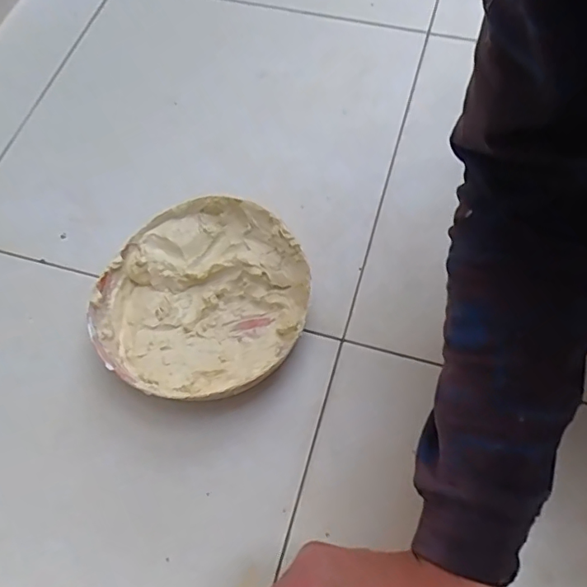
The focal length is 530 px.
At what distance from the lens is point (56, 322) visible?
1.562ft

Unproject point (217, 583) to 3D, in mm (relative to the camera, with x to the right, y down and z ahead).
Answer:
(-56, 211, 383)

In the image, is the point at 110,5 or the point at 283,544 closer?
the point at 283,544

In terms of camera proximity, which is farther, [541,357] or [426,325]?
[426,325]

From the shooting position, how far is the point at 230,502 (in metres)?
0.406

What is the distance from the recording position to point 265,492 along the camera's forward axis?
1.337ft

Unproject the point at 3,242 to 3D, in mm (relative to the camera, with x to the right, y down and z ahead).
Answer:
(-283, -49, 519)

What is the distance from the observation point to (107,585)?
0.380m

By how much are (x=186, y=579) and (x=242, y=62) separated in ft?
1.745

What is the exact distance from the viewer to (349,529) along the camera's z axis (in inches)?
16.49

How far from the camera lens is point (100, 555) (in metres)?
0.389

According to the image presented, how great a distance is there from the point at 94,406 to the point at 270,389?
14.7 centimetres

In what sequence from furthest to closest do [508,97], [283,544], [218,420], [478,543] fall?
[218,420], [283,544], [478,543], [508,97]

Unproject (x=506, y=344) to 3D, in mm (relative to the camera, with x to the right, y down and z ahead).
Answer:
(119, 28, 293)

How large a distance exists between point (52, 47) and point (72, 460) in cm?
52.5

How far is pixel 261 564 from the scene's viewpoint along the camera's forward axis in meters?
0.387

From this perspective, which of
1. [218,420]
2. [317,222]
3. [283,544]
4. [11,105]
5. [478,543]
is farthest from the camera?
[11,105]

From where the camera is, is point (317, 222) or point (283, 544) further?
point (317, 222)

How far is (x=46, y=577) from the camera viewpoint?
38.3 centimetres

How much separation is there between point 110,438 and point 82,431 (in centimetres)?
2.4

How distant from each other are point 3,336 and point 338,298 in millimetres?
302

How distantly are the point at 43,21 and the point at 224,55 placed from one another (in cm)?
22.5

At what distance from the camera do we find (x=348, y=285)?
1.592ft
